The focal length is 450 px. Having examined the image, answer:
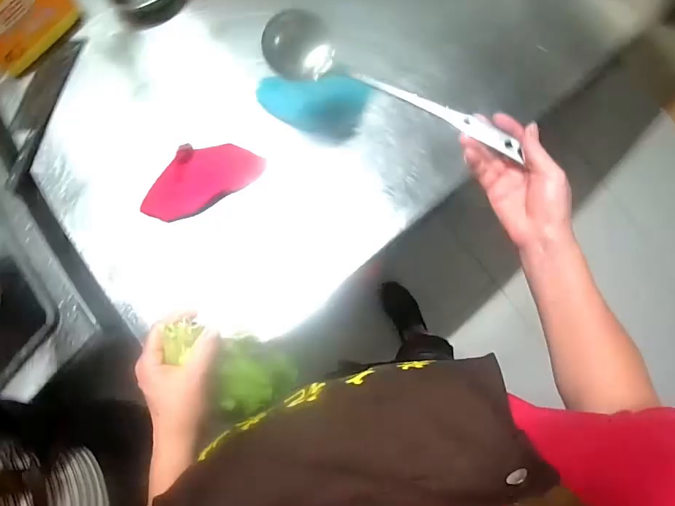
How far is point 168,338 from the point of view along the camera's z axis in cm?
37.4

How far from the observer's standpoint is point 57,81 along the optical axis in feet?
2.06

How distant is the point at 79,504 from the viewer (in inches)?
17.28

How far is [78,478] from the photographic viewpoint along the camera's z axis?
45.9cm

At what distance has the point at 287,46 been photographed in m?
0.46

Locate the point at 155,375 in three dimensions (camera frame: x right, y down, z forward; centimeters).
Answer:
(-16.3, 10.8, 36.7)

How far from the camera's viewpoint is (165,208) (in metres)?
0.58

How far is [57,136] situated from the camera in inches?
23.89

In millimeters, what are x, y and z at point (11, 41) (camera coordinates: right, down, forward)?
(-543, -379, 552)

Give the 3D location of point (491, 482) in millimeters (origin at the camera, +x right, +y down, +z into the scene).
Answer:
(82, 117, 202)

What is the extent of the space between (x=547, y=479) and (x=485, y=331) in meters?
1.10

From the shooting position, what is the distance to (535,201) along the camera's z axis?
15.70 inches

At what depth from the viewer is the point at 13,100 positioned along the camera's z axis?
0.62 metres
